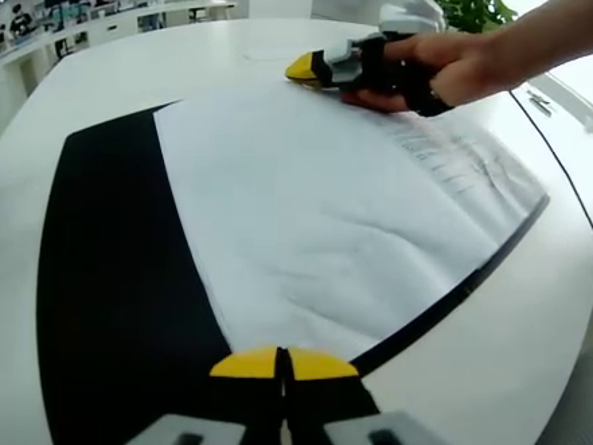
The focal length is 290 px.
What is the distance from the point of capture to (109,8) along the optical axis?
2258mm

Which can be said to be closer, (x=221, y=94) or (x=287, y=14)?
(x=221, y=94)

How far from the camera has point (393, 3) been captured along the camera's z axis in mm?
2076

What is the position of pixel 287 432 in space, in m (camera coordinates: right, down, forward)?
(-0.003, 0.088, 0.095)

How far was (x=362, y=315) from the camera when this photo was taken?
137 mm

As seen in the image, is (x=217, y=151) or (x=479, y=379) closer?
(x=479, y=379)

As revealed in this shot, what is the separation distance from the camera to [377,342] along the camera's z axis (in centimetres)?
12.8

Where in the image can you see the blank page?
[318,219]

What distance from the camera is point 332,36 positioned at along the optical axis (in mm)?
664

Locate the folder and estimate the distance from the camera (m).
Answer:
[117,300], 0.127 m

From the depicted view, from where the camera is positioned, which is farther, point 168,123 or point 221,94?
point 221,94

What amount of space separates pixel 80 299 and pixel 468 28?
39.97 inches

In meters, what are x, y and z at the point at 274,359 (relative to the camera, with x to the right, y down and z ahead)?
(-0.008, 0.052, 0.098)

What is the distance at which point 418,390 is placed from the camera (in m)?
0.113

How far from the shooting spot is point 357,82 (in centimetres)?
27.0

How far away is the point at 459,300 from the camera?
0.149 metres

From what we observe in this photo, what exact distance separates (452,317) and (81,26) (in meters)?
2.980

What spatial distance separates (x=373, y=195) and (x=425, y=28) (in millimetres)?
190

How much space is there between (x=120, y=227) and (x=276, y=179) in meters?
0.114
